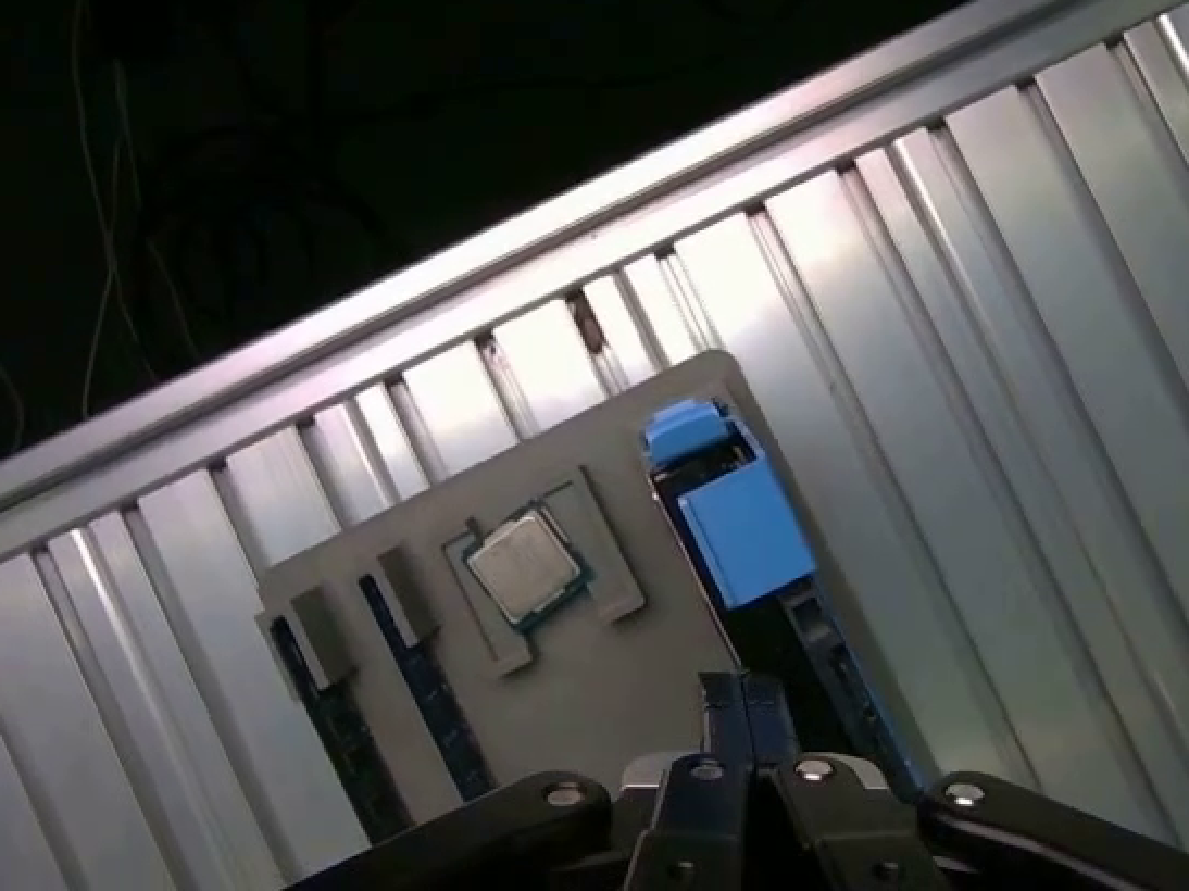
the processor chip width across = 0.03 m
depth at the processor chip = 0.32 m
